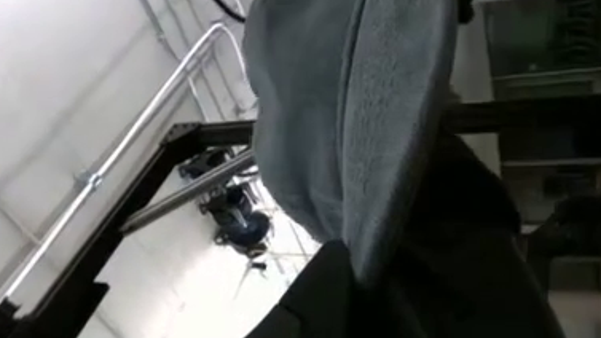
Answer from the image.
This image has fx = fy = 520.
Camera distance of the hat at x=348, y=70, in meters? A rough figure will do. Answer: around 0.11 meters
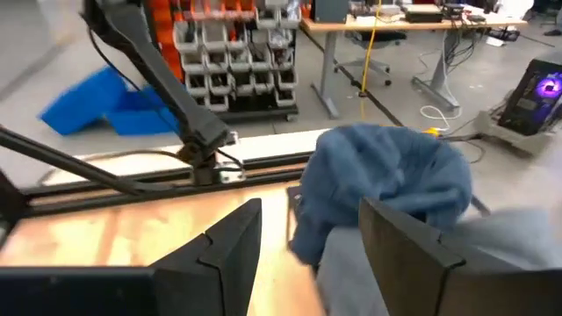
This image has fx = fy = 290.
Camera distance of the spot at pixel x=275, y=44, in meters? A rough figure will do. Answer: around 2.05 meters
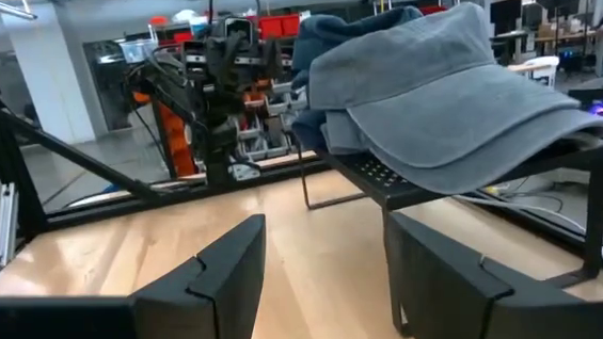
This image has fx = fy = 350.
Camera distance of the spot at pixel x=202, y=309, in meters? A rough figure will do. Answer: around 0.05 meters
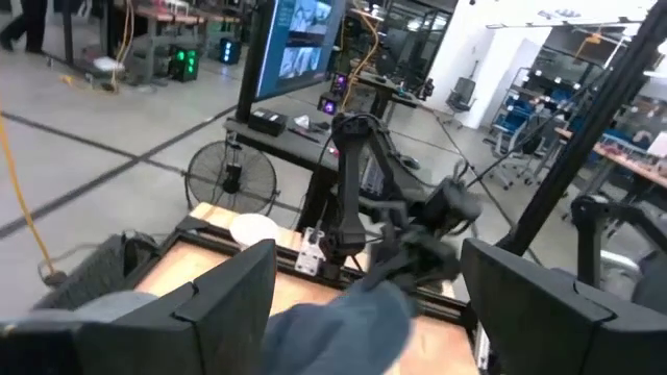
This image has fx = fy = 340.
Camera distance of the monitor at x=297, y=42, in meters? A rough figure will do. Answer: around 1.21 meters
